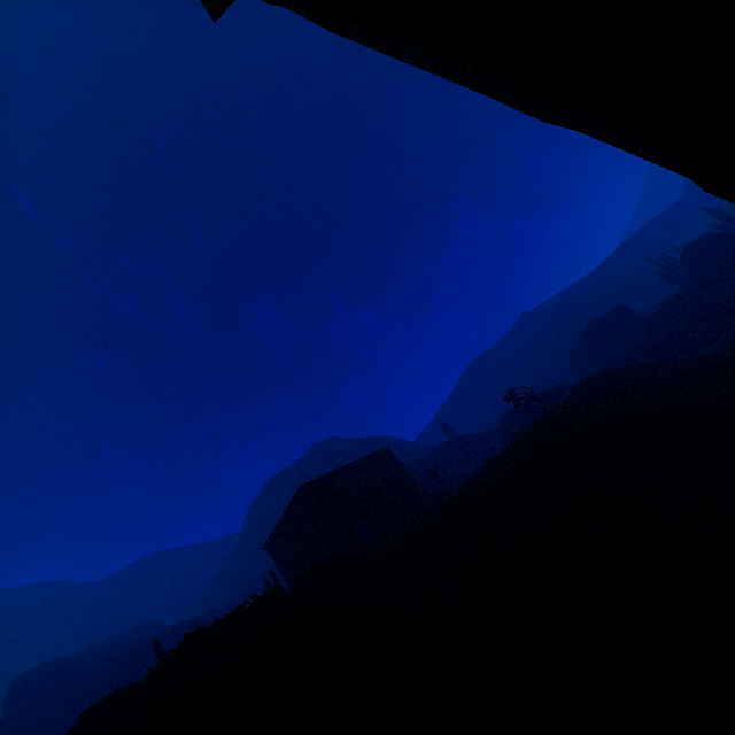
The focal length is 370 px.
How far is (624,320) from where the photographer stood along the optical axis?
48.2m

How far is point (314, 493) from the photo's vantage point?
2573cm

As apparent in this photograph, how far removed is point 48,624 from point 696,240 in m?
129

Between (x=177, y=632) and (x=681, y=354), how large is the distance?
61.0 metres

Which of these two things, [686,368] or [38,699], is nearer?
[686,368]

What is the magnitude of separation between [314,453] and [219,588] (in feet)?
94.4

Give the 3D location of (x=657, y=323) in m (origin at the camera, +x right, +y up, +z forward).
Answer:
(30.01, 4.58, 38.03)

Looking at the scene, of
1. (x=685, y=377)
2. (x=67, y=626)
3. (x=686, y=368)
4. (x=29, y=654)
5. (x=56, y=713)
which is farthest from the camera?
(x=67, y=626)

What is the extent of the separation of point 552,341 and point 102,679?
82.9m

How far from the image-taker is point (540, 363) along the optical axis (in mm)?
74375

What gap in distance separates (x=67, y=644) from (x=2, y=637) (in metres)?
13.8

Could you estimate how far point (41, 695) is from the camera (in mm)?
39188

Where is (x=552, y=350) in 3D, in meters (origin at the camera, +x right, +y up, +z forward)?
(36.62, 3.29, 72.56)

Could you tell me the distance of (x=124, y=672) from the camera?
126 ft

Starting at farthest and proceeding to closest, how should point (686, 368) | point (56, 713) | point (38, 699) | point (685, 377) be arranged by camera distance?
point (38, 699) → point (56, 713) → point (686, 368) → point (685, 377)

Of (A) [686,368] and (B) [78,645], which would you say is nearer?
(A) [686,368]

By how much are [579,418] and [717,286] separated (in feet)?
99.0

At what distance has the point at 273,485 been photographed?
75250 mm

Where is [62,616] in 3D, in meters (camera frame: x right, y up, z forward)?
(-65.08, -53.07, 78.44)

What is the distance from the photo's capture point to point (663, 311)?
3825cm

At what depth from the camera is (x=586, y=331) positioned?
51.7m

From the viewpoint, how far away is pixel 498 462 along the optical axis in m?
21.3

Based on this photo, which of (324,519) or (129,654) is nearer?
(324,519)
